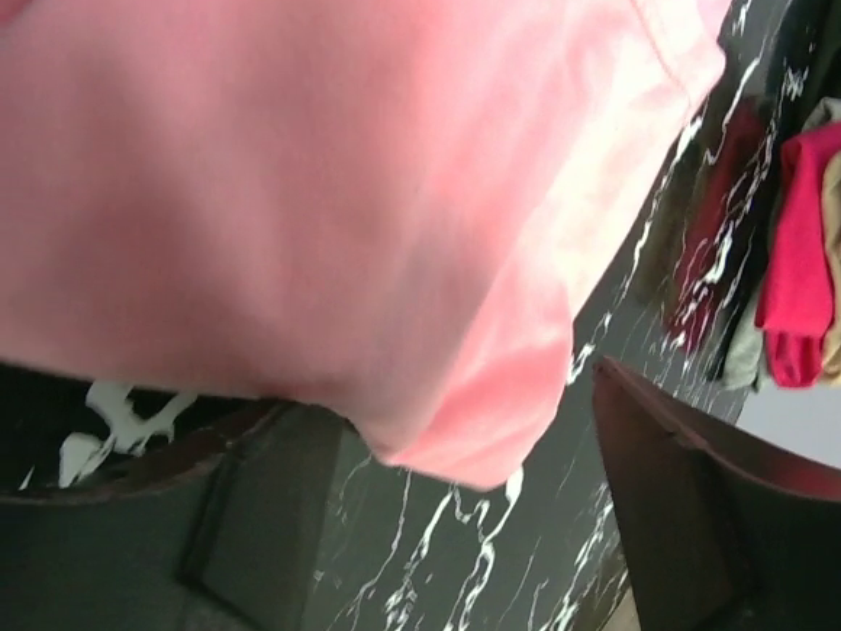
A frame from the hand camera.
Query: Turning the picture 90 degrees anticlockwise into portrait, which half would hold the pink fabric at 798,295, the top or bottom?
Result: top
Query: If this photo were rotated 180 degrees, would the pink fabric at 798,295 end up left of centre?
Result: yes
